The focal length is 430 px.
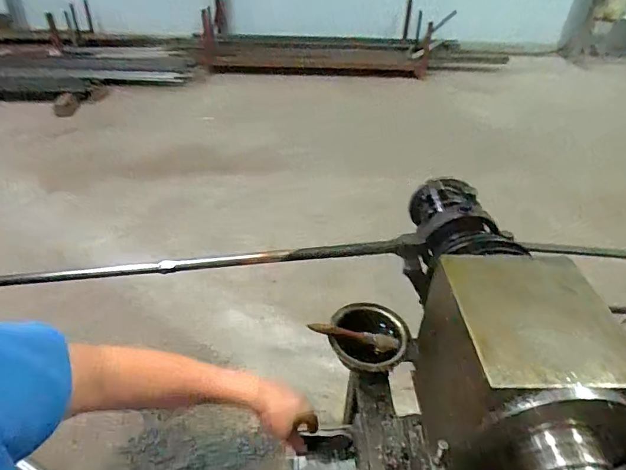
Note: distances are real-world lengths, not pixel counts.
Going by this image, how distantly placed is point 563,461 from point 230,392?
0.36 metres

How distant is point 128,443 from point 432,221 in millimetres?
1175

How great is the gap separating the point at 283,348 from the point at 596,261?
46.18 inches

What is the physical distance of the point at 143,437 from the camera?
1.31 metres

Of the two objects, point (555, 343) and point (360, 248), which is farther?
point (360, 248)

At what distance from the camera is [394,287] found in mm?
1630

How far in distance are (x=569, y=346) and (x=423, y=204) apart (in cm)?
32.8

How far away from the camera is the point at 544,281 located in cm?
46.6

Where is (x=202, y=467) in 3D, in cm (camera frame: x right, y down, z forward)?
(-32.5, 68.8, 128.2)

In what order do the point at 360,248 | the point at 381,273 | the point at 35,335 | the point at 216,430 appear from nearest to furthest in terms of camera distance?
the point at 35,335 < the point at 360,248 < the point at 216,430 < the point at 381,273

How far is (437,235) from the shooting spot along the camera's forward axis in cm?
62.6

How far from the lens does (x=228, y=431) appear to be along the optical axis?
136.7cm

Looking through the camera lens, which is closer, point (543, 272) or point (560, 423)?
point (560, 423)

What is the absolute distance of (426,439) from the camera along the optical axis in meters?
0.52

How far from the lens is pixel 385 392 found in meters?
0.69

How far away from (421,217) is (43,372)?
547 millimetres

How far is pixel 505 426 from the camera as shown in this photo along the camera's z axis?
1.353 feet

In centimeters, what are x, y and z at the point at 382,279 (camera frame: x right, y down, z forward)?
(26.2, 16.7, 162.7)

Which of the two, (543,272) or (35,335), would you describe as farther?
(543,272)

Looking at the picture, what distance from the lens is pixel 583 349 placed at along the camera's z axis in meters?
0.40

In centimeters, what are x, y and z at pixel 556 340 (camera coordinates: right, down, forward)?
(22.9, 9.9, 40.9)

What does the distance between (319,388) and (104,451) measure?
2.302 feet

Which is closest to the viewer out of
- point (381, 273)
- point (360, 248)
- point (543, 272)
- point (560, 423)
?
point (560, 423)
